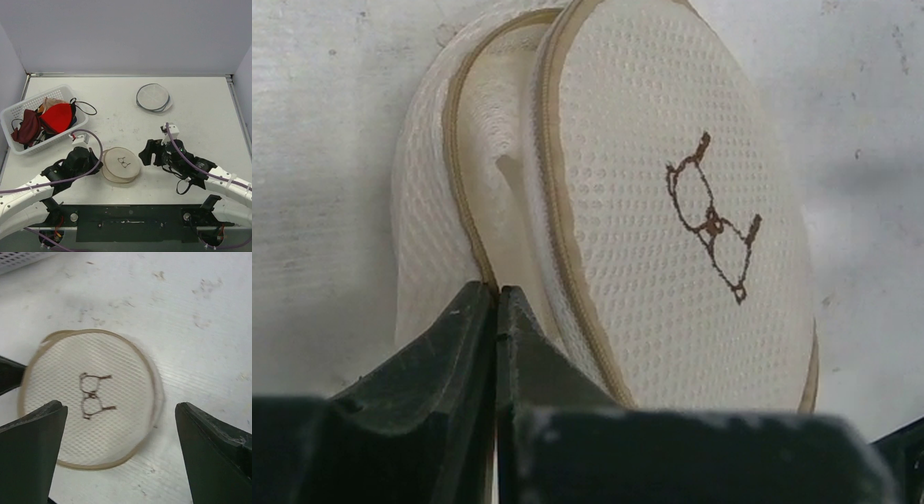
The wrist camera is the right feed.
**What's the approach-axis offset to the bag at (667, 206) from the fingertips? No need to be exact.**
Around 4 centimeters forward.

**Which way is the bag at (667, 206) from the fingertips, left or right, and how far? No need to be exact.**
5 centimeters right, roughly.

